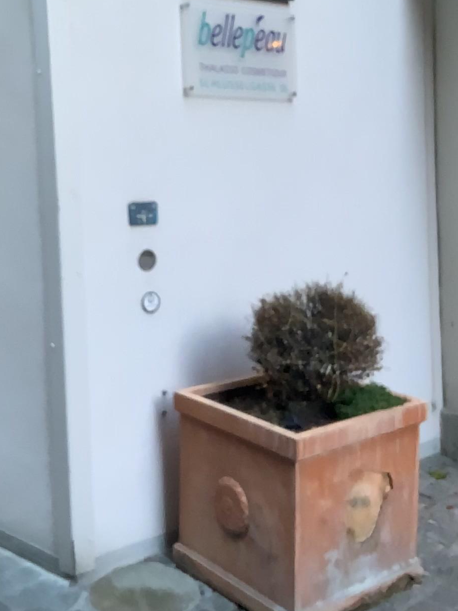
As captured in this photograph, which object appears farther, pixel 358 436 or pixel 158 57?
pixel 158 57

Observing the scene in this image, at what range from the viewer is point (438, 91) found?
346 centimetres

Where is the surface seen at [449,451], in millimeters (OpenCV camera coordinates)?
(953, 626, 3640)

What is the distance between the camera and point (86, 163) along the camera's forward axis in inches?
96.6

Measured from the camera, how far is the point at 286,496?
7.36ft

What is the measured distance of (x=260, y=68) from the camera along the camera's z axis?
286 cm

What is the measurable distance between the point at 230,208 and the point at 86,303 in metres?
0.65

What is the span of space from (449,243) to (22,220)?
1885 mm

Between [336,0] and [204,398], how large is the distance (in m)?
1.61

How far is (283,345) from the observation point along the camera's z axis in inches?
95.0

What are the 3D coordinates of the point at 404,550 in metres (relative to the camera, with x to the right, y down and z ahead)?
(0.53, 0.74, 2.58)

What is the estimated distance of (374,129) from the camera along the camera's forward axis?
327cm

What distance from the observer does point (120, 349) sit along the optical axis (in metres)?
2.60

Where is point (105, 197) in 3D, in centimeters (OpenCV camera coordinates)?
(-38, -33, 251)

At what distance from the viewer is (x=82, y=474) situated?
8.36 feet

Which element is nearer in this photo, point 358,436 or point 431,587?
point 358,436

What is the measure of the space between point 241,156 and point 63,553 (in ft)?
4.69

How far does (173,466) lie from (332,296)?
76 cm

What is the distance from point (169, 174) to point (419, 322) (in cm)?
149

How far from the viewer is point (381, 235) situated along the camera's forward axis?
10.9 feet
